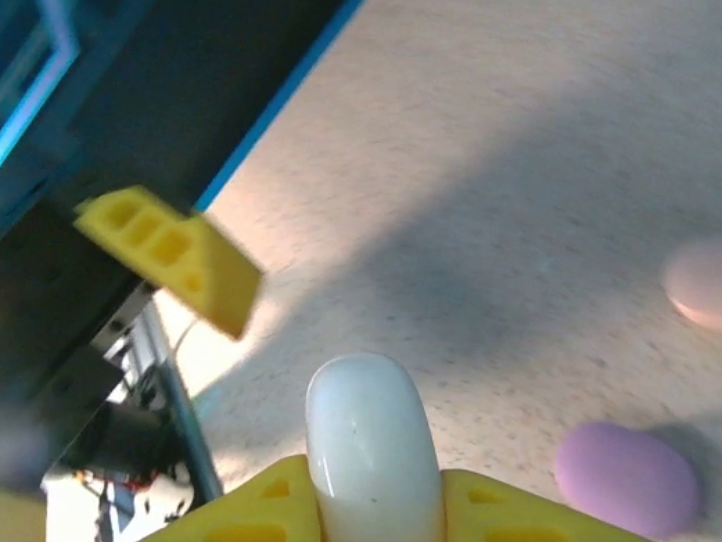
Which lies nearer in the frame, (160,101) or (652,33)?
(652,33)

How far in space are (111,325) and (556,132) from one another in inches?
11.87

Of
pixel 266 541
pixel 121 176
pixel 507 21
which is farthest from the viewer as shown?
pixel 507 21

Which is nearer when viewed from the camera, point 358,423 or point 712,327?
point 358,423

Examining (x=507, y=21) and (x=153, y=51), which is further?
(x=153, y=51)

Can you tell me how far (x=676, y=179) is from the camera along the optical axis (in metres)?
0.294

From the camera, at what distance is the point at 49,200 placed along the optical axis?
0.190 m

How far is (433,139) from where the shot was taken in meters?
0.455

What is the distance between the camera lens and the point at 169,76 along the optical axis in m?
0.675

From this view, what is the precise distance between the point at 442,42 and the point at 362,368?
1.595 ft

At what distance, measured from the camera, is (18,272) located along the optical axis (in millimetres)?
184

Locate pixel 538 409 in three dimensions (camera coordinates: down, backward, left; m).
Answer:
(0.075, -0.285, -0.095)

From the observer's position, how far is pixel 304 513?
72mm

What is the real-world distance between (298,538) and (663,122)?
13.18 inches

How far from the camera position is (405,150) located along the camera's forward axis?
0.473 m

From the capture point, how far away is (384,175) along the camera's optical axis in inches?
18.74

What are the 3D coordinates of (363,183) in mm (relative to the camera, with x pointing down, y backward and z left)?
(-78, -491, -3)

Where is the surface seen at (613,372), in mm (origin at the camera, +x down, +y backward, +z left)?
(51, -268, -128)

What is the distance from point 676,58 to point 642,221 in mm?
115

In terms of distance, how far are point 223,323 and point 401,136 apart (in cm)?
36.7

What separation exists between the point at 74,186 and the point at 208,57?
1.816ft

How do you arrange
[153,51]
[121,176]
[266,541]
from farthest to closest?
[153,51] > [121,176] > [266,541]

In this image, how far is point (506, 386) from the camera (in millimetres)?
304
